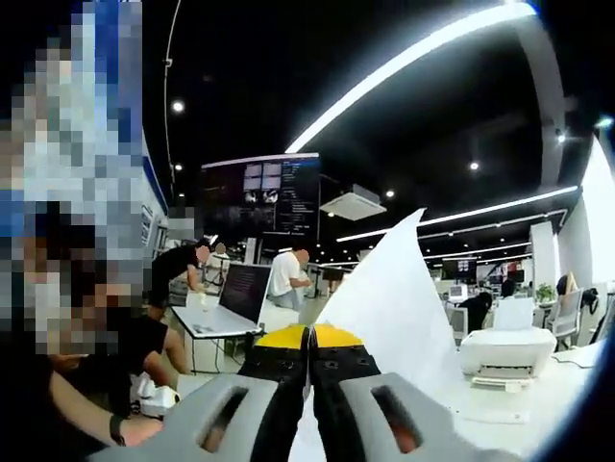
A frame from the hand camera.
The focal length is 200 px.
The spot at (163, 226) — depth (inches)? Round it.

151 in

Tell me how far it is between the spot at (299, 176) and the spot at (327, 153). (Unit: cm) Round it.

211 cm

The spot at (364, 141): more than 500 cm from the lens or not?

no

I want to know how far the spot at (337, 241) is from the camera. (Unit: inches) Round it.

214 in

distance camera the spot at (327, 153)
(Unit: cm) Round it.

266 cm

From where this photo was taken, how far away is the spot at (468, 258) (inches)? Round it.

93 in

